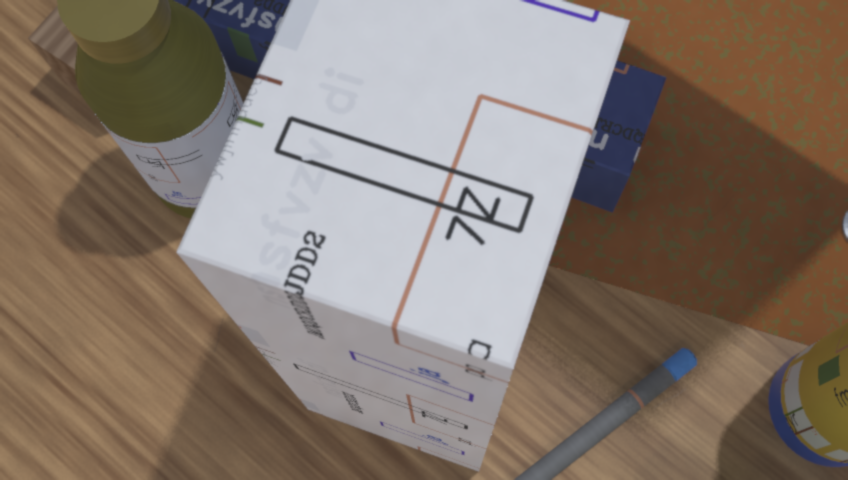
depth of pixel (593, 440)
It's about 37.2 centimetres away.
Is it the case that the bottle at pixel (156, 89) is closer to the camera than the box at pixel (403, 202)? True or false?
false
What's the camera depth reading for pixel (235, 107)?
36.0 centimetres.
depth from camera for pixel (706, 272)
I'd say 39.9 centimetres.
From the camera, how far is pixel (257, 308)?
Pixel (257, 308) sits about 22.2 centimetres away.
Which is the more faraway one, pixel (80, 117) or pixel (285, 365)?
Pixel (80, 117), by depth.
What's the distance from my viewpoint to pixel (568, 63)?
Depth: 20.6 centimetres.
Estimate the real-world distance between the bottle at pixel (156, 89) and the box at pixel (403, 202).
roughly 14.8 centimetres
